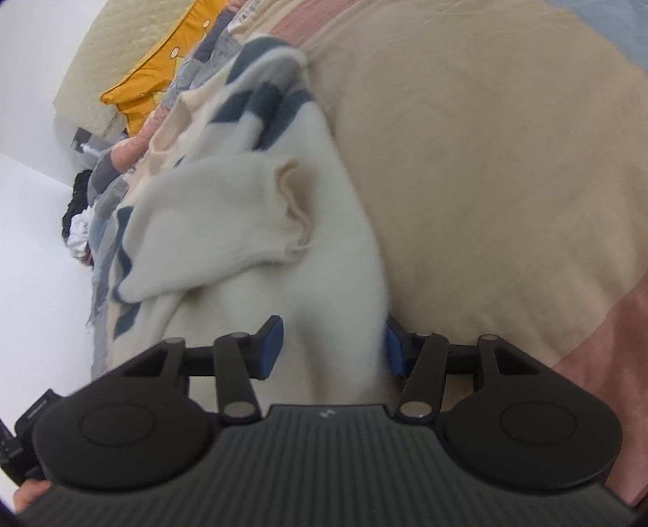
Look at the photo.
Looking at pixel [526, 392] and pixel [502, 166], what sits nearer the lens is pixel [526, 392].
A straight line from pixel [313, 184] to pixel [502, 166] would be 11.7 centimetres long.
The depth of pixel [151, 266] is 27.7 centimetres.
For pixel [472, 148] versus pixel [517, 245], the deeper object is pixel [472, 148].
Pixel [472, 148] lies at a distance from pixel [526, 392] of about 12.9 centimetres.
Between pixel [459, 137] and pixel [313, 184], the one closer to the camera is pixel [459, 137].
